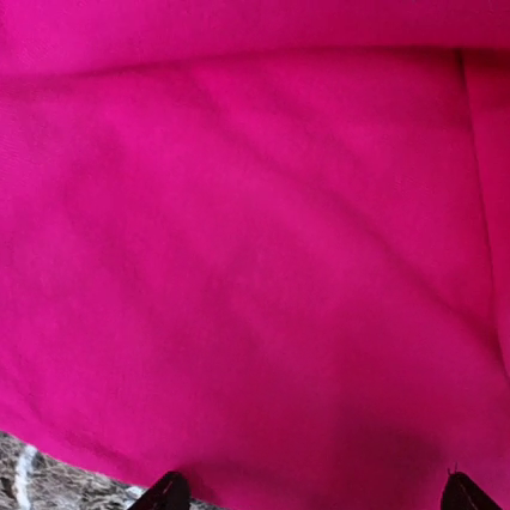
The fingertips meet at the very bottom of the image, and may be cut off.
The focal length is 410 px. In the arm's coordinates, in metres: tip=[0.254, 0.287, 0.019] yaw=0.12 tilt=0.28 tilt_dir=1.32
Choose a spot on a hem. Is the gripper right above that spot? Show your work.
Hem: pixel (326, 509)
Spot straight below the gripper: (314, 484)
Gap right in the image: about 0.003 m
Gap up in the image: about -0.009 m
Image right, in the arm's axes = (cos(yaw), sin(yaw)) = (cos(0.12), sin(0.12)) = (0.993, 0.120)
Image up, in the arm's axes = (-sin(yaw), cos(yaw)) = (-0.120, 0.993)
Move = gap right * image right + gap up * image up = 0.003 * (0.993, 0.120) + (-0.009) * (-0.120, 0.993) = (0.004, -0.009) m
New position = tip + move = (0.254, 0.287) + (0.004, -0.009) = (0.258, 0.278) m
Length of the move = sqrt(0.004^2 + (-0.009)^2) = 0.010 m
Lined up (within 0.02 m)? 0.010 < 0.02, so yes
